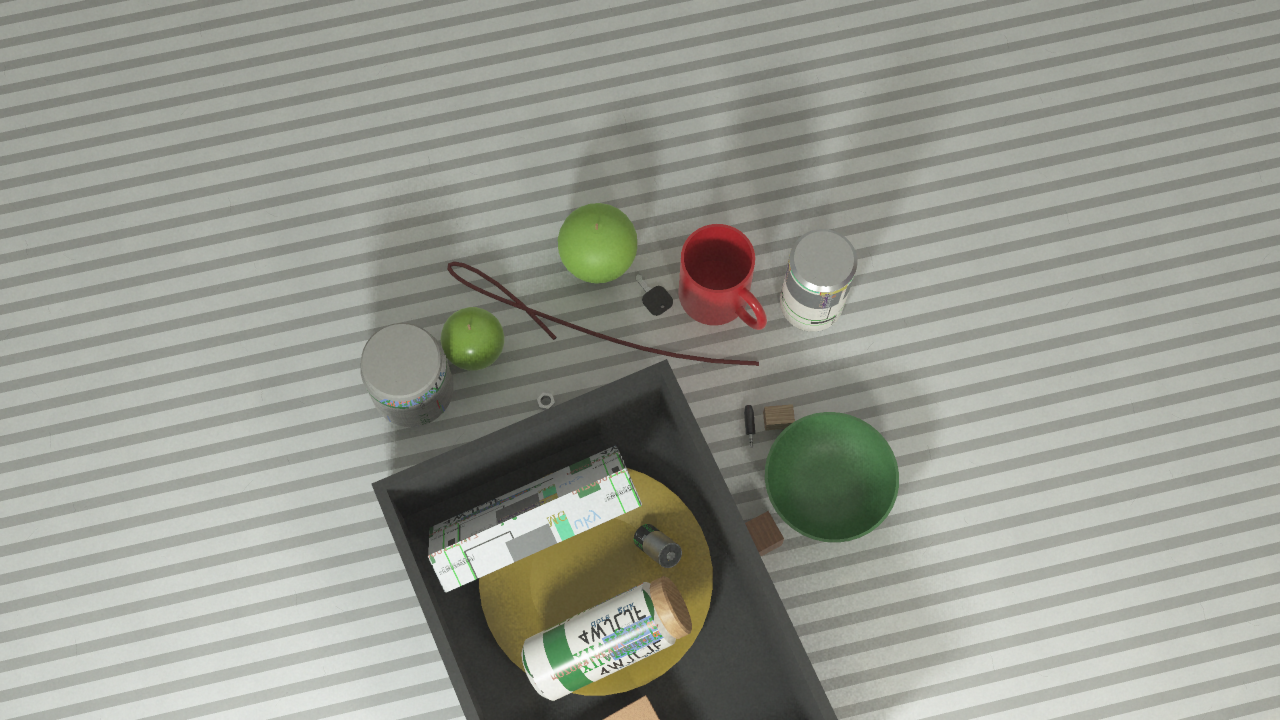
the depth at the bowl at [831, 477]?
Looks like 1.63 m.
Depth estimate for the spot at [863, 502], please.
It's about 1.62 m away.
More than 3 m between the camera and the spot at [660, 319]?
no
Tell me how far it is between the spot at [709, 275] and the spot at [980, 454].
It's about 0.33 m.
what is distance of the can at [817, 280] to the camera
Around 1.58 m.
